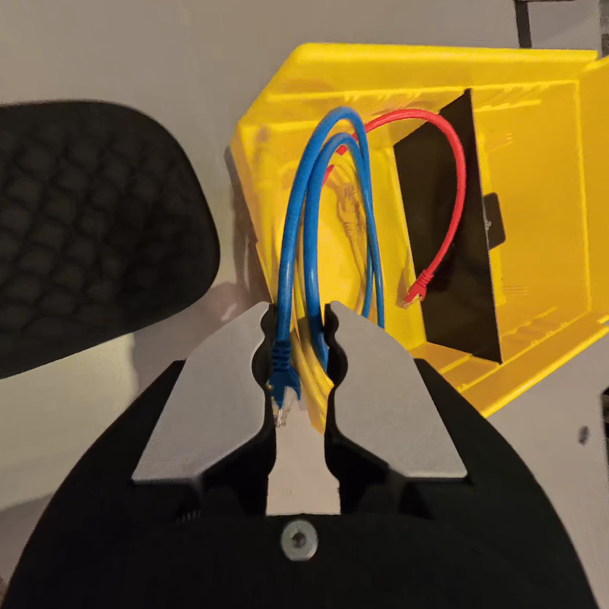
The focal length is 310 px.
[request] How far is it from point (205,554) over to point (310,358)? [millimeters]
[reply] 107 millimeters
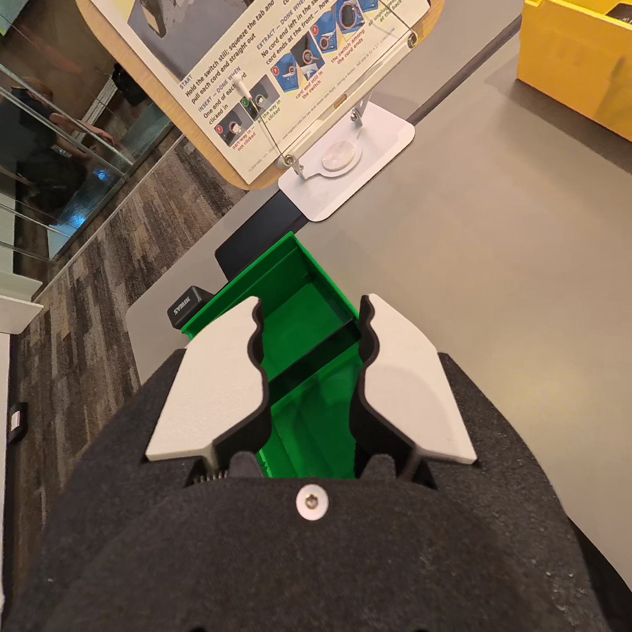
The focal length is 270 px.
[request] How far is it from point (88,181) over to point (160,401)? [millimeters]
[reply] 3893 millimeters
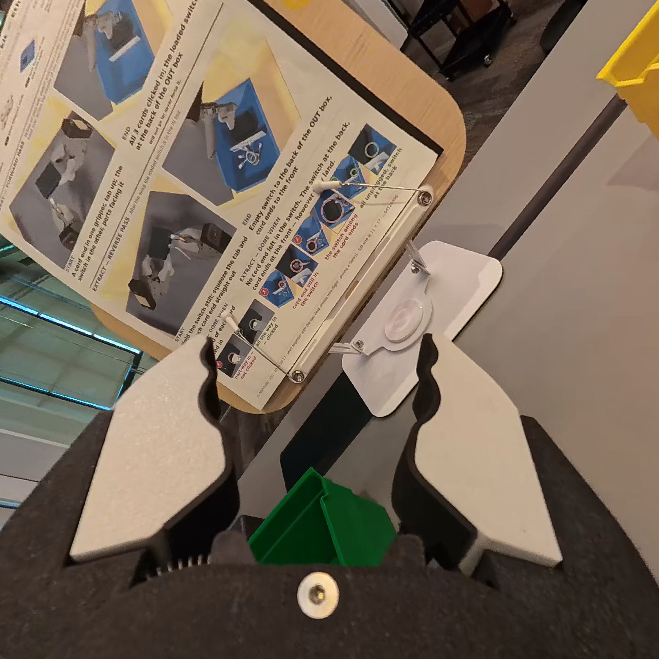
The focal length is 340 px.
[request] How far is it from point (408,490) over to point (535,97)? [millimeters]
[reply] 575 millimeters
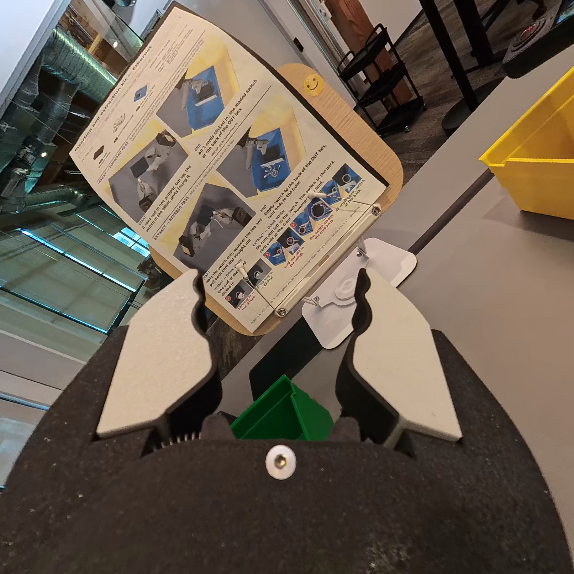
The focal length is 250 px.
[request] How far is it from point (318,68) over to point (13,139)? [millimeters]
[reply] 3610 millimeters
